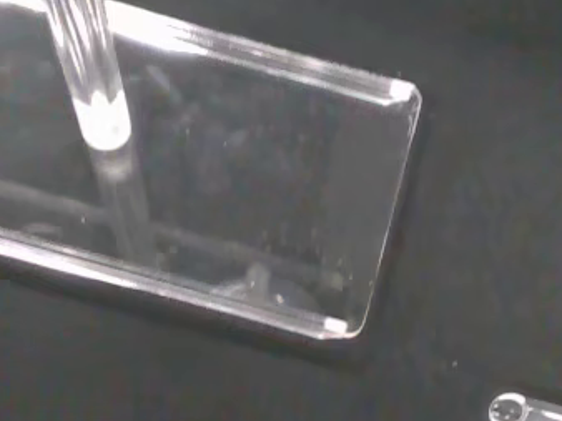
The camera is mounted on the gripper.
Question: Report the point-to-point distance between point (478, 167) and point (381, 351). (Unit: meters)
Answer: 0.076 m.

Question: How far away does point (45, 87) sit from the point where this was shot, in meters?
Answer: 0.354 m.

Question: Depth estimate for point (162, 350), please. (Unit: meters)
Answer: 0.321 m.

